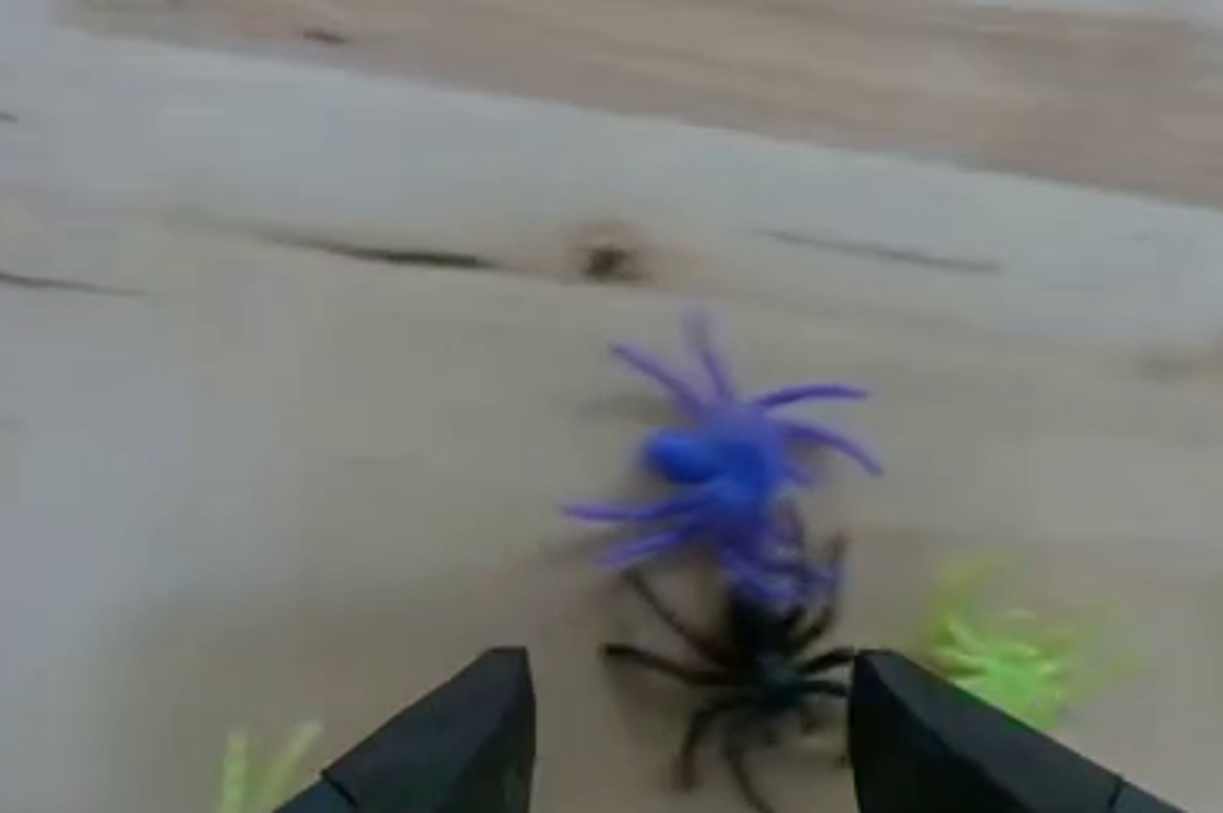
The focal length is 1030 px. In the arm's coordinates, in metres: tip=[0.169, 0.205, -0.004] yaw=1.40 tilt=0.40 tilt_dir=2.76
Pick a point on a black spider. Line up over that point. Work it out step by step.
Black spider: at (761, 679)
Where the gripper would land: (691, 694)
Error right in the picture ≈ 0.009 m
Error up in the picture ≈ 0.002 m
Picture right, in the arm's axes = (cos(yaw), sin(yaw)) = (cos(1.40), sin(1.40)) = (0.170, 0.985)
Picture up, in the arm's axes = (-sin(yaw), cos(yaw)) = (-0.985, 0.170)
Move = error right × picture right + error up × picture up = 0.009 × (0.170, 0.985) + 0.002 × (-0.985, 0.170) = (0.000, 0.009) m
Target = tip + move = (0.169, 0.205) + (0.000, 0.009) = (0.169, 0.214) m
Distance to move = √(0.000² + 0.009²) = 0.009 m
Lined up before the move (within 0.02 m)? 0.009 < 0.02, so yes
